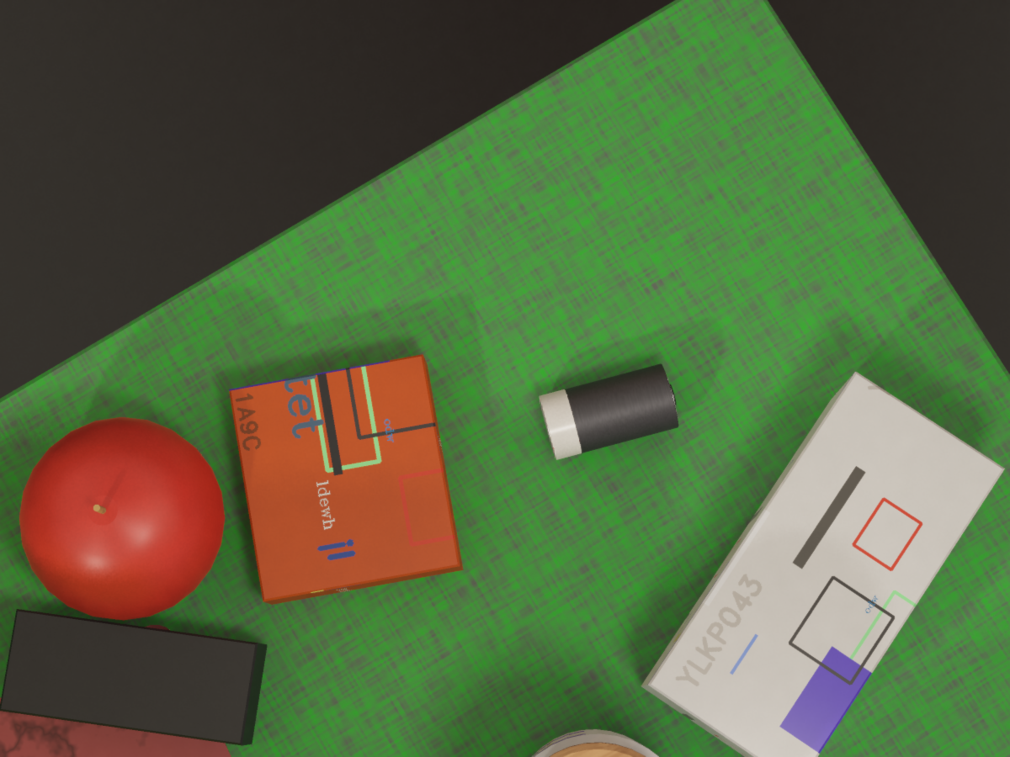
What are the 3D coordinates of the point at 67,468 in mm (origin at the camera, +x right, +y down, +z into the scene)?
(-161, 33, 799)

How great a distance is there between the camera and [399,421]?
837 mm

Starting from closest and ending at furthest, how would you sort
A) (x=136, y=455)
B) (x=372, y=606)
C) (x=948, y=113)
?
(x=136, y=455) → (x=372, y=606) → (x=948, y=113)

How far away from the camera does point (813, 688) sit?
76.7 cm

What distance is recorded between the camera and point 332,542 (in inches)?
32.71

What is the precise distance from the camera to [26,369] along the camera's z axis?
172.6cm

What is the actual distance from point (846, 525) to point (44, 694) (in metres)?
0.31

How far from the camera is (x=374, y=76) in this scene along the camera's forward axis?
1753 mm

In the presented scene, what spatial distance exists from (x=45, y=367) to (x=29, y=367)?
1.2 cm

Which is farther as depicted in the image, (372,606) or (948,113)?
(948,113)

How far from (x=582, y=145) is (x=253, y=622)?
233 mm

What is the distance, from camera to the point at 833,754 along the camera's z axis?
84.0cm

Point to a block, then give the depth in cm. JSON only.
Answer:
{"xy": [133, 677], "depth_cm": 82.4}

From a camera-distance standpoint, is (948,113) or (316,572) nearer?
(316,572)

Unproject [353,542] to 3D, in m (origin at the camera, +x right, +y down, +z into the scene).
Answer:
(-0.058, 0.063, 0.831)

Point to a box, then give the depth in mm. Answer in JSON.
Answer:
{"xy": [823, 575], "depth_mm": 772}

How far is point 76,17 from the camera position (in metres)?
1.77

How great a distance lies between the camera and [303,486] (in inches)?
32.85

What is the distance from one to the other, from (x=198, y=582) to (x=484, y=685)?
0.12 metres
